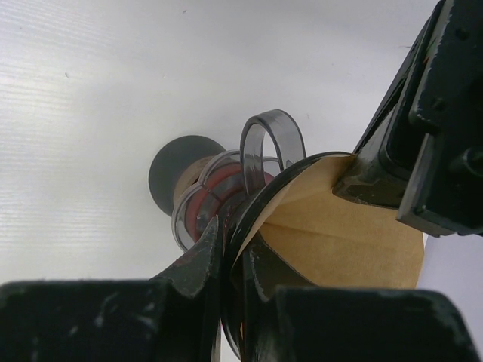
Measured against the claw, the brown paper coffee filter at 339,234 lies right.
